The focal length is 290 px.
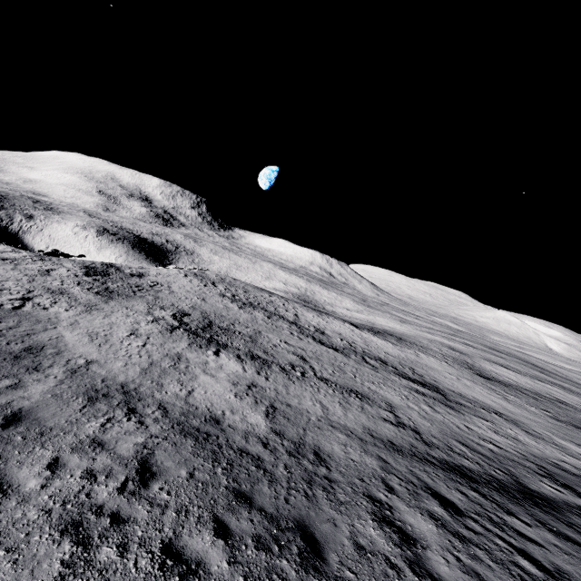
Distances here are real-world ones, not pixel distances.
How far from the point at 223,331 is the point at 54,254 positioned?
90.1 ft

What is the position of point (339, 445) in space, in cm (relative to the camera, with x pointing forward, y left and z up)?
(1146, -195, -611)

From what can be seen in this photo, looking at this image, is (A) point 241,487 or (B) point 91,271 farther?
(B) point 91,271

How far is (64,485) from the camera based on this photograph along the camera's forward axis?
20.1ft

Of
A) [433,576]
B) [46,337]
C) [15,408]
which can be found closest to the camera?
[433,576]

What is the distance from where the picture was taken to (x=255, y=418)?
465 inches

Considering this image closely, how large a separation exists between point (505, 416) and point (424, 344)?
33234mm

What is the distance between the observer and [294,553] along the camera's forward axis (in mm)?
5820

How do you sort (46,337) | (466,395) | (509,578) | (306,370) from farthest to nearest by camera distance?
(466,395) > (306,370) > (46,337) > (509,578)

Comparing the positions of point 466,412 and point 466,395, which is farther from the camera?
point 466,395

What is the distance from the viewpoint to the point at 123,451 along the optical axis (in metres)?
7.68

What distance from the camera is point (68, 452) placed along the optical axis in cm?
719

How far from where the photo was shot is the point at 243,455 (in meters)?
9.01

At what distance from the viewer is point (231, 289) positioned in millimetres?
46281

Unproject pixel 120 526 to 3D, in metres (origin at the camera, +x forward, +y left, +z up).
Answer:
(5.46, 3.20, -4.43)

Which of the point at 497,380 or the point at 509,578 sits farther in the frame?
the point at 497,380

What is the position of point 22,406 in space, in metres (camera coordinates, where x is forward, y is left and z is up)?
(8.45, 7.81, -3.37)

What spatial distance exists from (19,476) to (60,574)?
2824 mm

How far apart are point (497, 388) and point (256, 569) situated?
41211 millimetres

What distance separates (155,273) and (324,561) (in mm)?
39330

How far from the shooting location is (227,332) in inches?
942

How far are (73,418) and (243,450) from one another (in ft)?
17.1

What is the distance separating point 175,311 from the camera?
25.7 m
